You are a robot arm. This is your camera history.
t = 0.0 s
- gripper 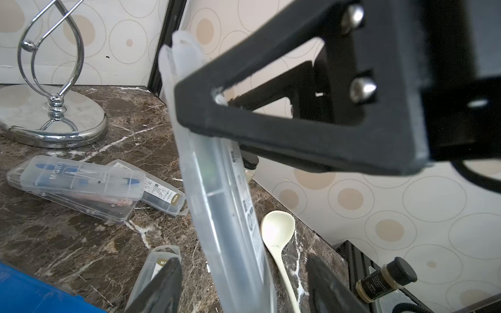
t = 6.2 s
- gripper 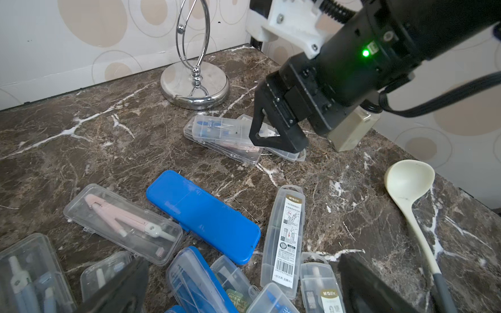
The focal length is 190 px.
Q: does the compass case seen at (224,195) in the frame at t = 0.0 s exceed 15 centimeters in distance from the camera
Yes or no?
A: No
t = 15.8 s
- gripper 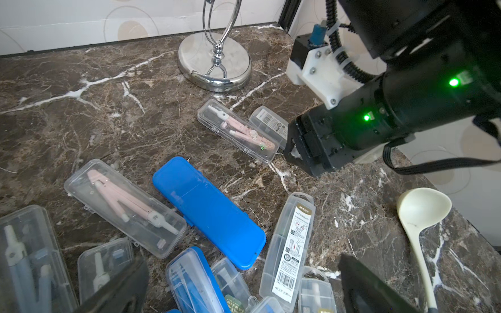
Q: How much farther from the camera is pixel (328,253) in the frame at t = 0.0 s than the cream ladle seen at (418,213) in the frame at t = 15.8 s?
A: 11.9 centimeters
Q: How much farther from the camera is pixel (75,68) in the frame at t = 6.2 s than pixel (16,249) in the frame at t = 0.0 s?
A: 18.3 centimeters
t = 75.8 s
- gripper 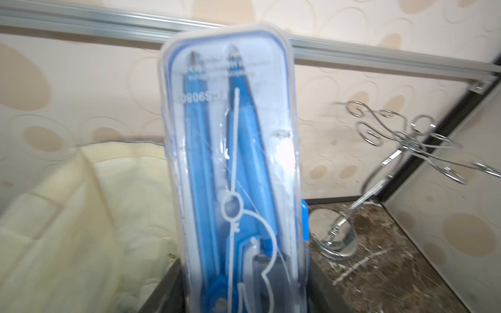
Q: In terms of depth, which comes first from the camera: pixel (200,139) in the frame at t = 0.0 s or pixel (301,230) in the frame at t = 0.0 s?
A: Pixel (200,139) in the frame at t = 0.0 s
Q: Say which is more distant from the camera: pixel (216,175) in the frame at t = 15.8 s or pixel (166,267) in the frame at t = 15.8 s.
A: Pixel (216,175) in the frame at t = 15.8 s
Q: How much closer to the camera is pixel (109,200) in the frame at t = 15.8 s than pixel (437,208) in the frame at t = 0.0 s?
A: 22.3 centimeters
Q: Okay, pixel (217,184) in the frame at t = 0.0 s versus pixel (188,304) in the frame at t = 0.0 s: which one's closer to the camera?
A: Pixel (217,184) in the frame at t = 0.0 s
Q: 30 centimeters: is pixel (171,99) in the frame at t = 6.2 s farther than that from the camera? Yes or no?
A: Yes
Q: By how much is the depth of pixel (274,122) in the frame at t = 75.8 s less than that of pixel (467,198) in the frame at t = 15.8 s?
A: 36.1 centimeters
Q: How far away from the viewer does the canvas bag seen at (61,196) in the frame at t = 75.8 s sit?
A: 20.2 centimeters
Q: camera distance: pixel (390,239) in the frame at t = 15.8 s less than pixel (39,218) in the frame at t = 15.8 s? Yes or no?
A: No
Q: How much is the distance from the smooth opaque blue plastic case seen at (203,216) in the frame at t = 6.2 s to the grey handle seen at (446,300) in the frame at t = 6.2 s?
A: 31.6 centimeters
